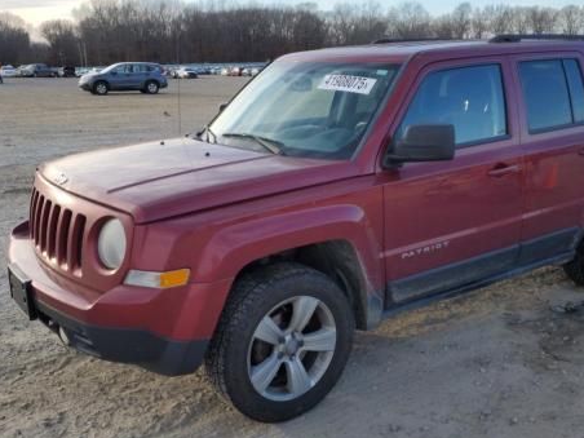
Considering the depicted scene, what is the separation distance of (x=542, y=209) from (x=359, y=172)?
170 cm

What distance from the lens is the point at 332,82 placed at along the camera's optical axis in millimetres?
4207

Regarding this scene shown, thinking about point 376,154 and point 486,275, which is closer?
point 376,154

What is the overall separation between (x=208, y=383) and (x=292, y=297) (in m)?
0.89

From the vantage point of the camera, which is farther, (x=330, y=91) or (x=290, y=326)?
(x=330, y=91)

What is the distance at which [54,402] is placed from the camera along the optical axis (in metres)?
3.76

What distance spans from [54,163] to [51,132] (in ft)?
44.1

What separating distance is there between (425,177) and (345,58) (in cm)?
103

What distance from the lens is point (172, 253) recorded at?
3.04 meters

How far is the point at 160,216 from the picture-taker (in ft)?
10.1

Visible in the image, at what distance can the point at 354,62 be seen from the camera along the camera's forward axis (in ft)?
13.9

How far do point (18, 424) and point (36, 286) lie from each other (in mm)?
722

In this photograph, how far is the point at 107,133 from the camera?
1640 cm

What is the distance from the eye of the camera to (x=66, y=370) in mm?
4116

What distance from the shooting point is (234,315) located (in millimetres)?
3280

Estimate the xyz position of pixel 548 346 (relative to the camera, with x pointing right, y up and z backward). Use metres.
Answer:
(1.69, -0.84, -4.38)

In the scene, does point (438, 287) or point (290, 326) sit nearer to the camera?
point (290, 326)

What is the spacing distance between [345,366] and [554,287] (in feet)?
7.89

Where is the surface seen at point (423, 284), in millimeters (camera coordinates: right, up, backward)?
(791, -397, -4051)

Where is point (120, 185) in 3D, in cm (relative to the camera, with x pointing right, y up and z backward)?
(-85, 17, -341)

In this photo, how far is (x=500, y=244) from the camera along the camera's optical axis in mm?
4404
